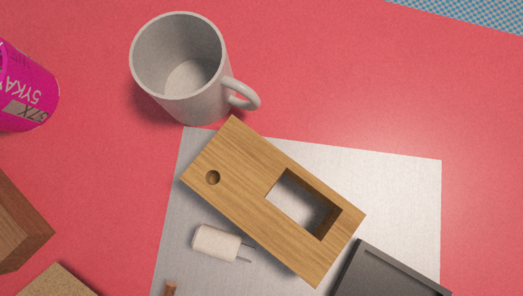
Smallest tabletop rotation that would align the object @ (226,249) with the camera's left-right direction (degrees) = 18
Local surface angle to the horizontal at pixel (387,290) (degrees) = 0
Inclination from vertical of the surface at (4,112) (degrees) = 2
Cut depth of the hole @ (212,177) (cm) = 2.0
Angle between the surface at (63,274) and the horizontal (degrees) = 36
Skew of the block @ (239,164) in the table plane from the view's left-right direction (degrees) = 38
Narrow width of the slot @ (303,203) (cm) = 3.4
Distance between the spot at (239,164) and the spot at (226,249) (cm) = 8.2
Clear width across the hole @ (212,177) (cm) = 1.4
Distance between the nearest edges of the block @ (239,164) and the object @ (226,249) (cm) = 1.0
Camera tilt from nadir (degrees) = 12
